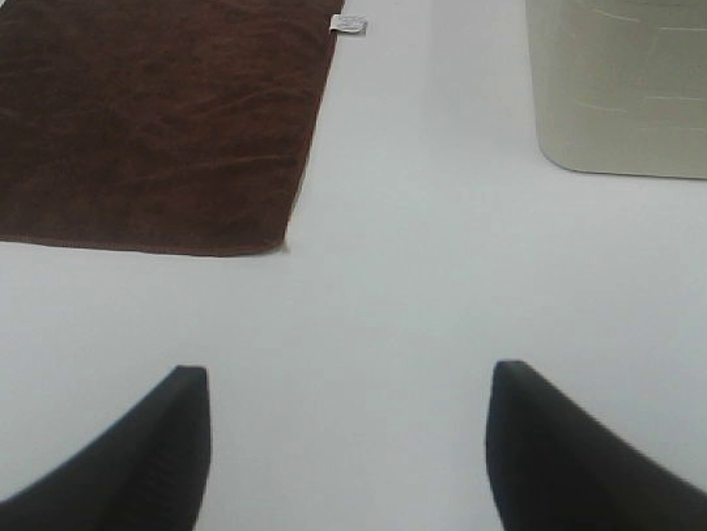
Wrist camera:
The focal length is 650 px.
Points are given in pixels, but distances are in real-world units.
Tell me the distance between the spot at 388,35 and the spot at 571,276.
26.6 centimetres
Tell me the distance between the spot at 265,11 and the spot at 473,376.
36.6 centimetres
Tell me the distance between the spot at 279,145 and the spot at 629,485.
42.1 centimetres
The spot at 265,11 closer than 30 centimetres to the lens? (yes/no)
no
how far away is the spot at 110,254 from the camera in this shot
42.8 centimetres
